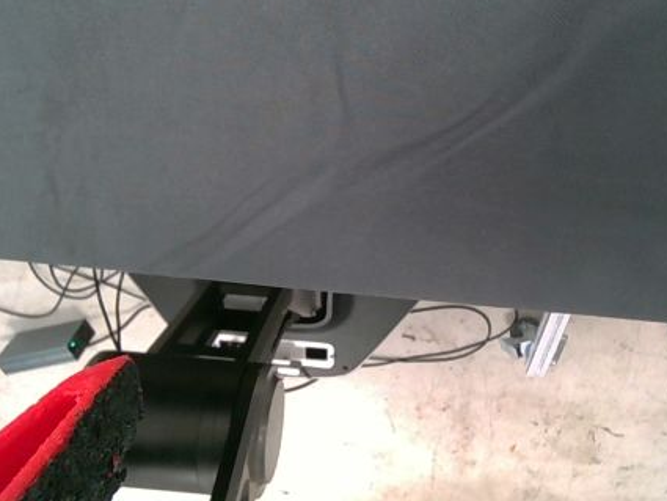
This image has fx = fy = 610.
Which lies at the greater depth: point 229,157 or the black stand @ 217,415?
black stand @ 217,415
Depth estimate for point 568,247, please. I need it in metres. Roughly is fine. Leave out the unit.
0.25
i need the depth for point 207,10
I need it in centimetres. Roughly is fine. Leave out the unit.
21
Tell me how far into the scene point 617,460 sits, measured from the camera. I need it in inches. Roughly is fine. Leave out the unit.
68
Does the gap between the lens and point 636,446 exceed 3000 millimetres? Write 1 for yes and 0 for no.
0
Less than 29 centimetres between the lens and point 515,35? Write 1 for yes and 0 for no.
1
